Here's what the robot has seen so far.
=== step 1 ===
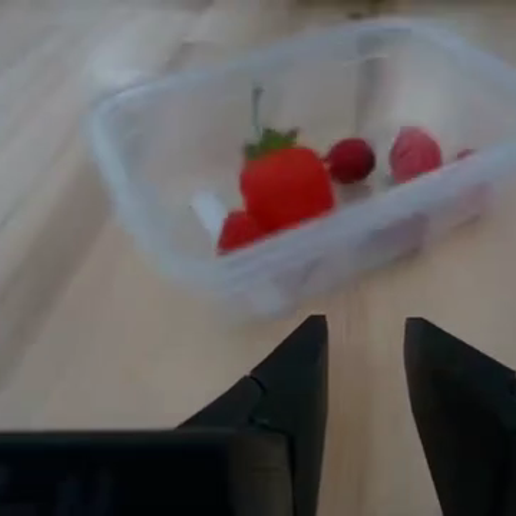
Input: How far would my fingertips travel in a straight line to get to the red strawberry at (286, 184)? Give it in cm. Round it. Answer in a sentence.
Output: That's about 10 centimetres.
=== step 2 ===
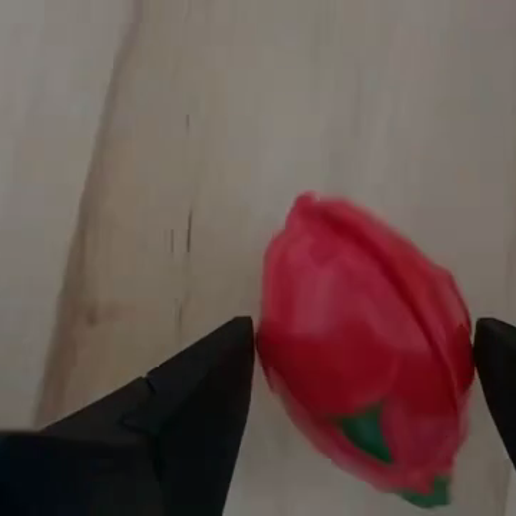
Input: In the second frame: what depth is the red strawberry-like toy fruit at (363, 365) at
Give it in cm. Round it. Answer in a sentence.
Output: The depth is 9 centimetres.
